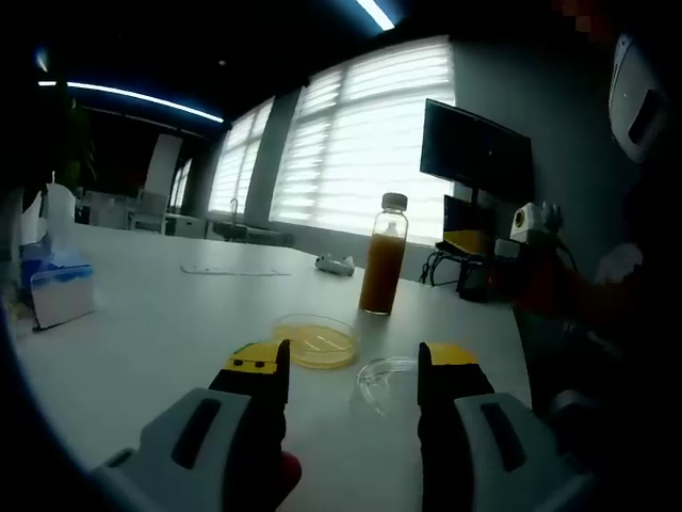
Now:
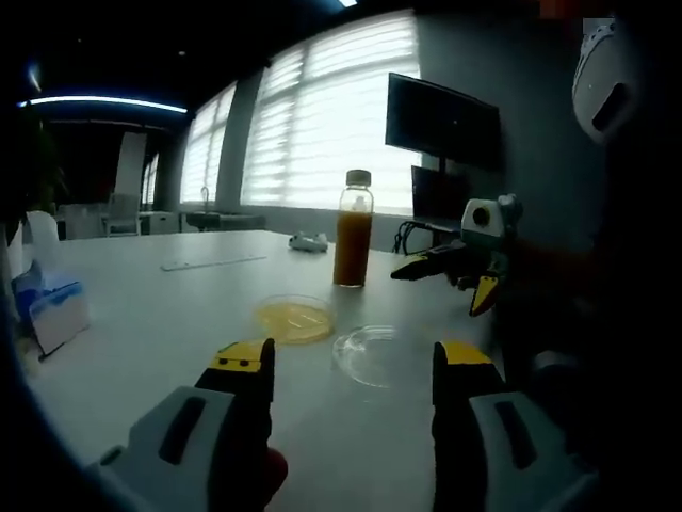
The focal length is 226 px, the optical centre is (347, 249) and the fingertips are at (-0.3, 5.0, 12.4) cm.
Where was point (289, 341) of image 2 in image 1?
[308, 365]
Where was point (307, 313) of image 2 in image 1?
[329, 336]
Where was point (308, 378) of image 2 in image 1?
[326, 406]
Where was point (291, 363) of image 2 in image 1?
[309, 386]
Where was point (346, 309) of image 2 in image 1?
[371, 338]
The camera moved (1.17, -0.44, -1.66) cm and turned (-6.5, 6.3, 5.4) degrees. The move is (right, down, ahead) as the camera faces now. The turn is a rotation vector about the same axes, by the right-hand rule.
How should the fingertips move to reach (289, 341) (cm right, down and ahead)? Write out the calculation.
Match in image 1: (308, 365)
Lens distortion: small
With the camera's turn undone = (308, 365) rotated by (6.5, -6.3, -5.4) degrees = (294, 341)
Shift in x = 294 - 289 = 5 px, too small to triangulate
Depth by eye ≈ 22.8 cm
Right of the camera ≈ -6.4 cm
Down from the camera ≈ 10.1 cm
From the fingertips = (right, down, depth) - fingertips = (-6.4, 10.1, 22.8) - (-0.3, 5.0, 12.4) = (-6.1, 5.1, 10.4) cm
Between the fingers? no
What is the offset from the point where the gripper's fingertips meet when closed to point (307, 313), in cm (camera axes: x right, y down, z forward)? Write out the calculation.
Match in image 1: (329, 336)
Lens distortion: small
With the camera's turn undone = (329, 336) rotated by (6.5, -6.3, -5.4) degrees = (312, 311)
Shift in x = 312 - 307 = 5 px, too small to triangulate
Depth by eye ≈ 29.5 cm
Right of the camera ≈ -5.4 cm
Down from the camera ≈ 8.6 cm
From the fingertips = (right, down, depth) - fingertips = (-5.4, 8.6, 29.5) - (-0.3, 5.0, 12.4) = (-5.1, 3.6, 17.1) cm
Between the fingers? no
